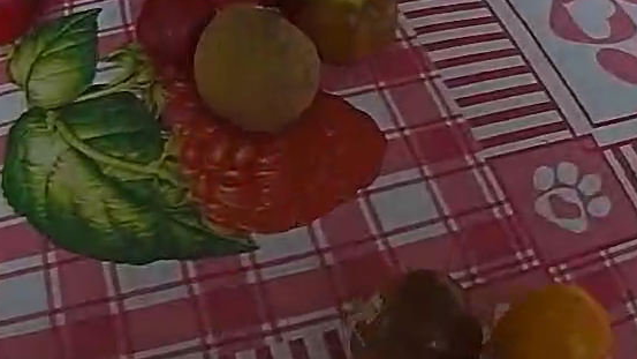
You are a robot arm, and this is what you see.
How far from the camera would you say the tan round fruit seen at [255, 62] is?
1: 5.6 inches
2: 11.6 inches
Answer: 1
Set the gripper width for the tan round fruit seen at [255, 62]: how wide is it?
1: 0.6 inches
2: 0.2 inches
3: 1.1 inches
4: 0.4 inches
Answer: 3
